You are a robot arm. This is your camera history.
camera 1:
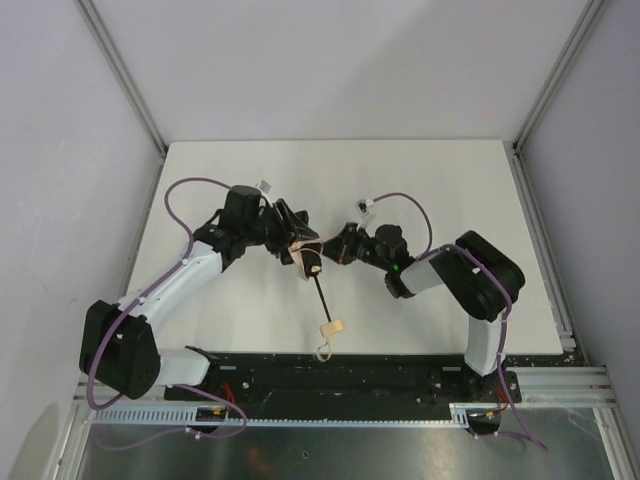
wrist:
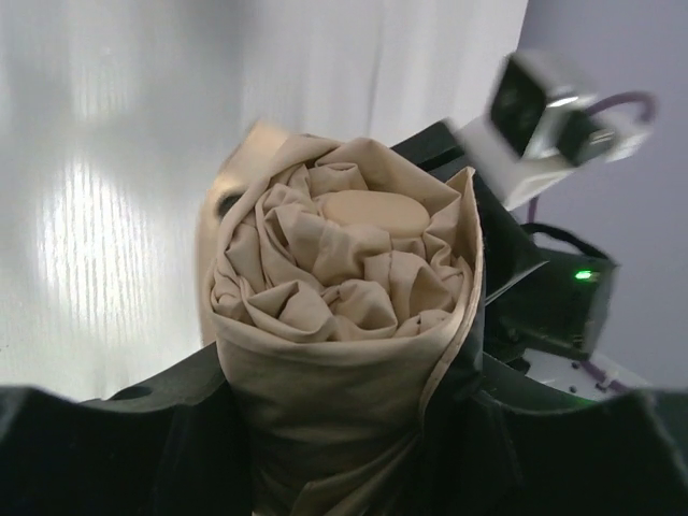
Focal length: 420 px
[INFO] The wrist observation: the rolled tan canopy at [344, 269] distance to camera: 8.4 cm
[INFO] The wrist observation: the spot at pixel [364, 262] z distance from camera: 8.6 cm
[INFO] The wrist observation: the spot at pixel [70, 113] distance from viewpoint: 21.1 cm
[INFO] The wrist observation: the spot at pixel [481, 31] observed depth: 53.6 cm
